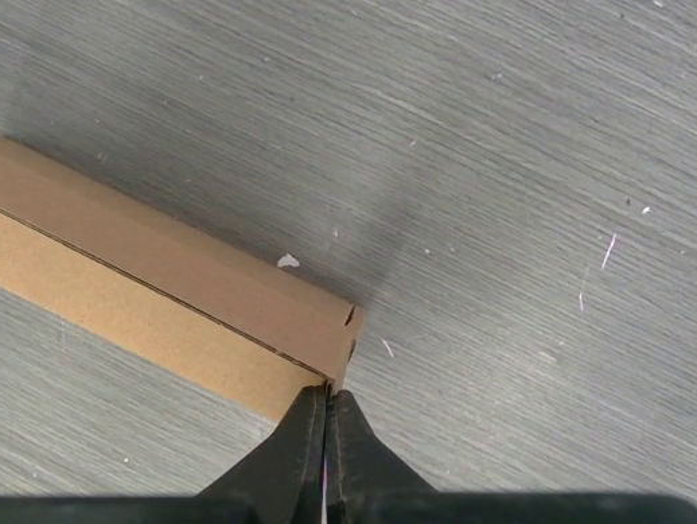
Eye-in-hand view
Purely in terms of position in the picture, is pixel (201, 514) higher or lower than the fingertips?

lower

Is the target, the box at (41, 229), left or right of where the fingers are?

left

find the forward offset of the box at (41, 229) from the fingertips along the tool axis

about 36 millimeters

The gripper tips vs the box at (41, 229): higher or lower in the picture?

lower

